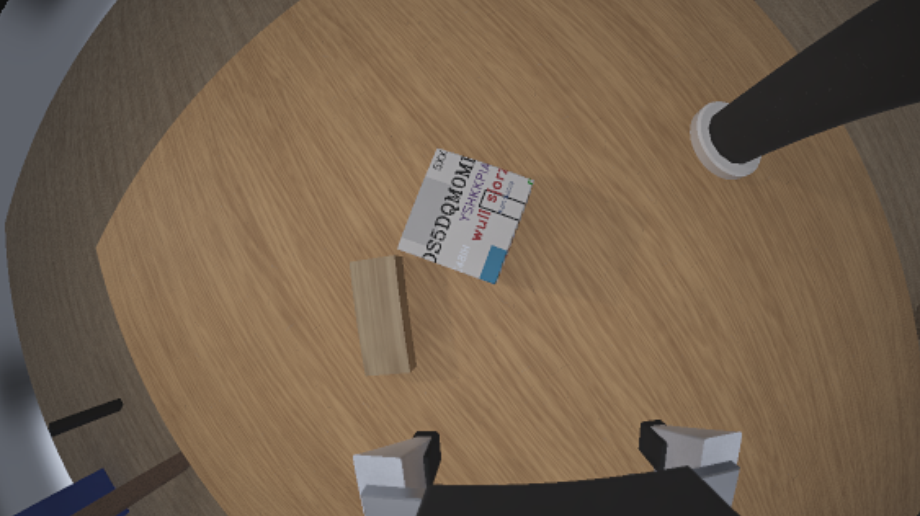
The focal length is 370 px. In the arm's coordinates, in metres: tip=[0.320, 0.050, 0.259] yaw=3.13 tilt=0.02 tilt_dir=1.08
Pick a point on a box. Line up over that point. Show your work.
Box: pixel (466, 216)
Where the gripper would land: (519, 344)
Error right in the picture: about -0.041 m
Error up in the picture: about 0.113 m
Picture right, in the arm's axes = (cos(yaw), sin(yaw)) = (cos(3.13), sin(3.13)) = (-1.000, 0.012)
Picture up, in the arm's axes = (-sin(yaw), cos(yaw)) = (-0.012, -1.000)
Move = error right * picture right + error up * picture up = -0.041 * (-1.000, 0.012) + 0.113 * (-0.012, -1.000) = (0.040, -0.113) m
Goal = tip + move = (0.320, 0.050) + (0.040, -0.113) = (0.360, -0.063) m
Length of the move = sqrt(0.040^2 + (-0.113)^2) = 0.120 m
Lined up before moving (within 0.02 m)? 0.120 >= 0.02, so no
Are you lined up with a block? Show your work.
Block: pixel (383, 315)
Where the gripper would land: (519, 344)
Error right in the picture: about -0.124 m
Error up in the picture: about 0.033 m
Picture right, in the arm's axes = (cos(yaw), sin(yaw)) = (cos(3.13), sin(3.13)) = (-1.000, 0.012)
Picture up, in the arm's axes = (-sin(yaw), cos(yaw)) = (-0.012, -1.000)
Move = error right * picture right + error up * picture up = -0.124 * (-1.000, 0.012) + 0.033 * (-0.012, -1.000) = (0.124, -0.034) m
Goal = tip + move = (0.320, 0.050) + (0.124, -0.034) = (0.444, 0.016) m
Length of the move = sqrt(0.124^2 + (-0.034)^2) = 0.129 m
Lined up (within 0.02 m)? 0.129 >= 0.02, so no
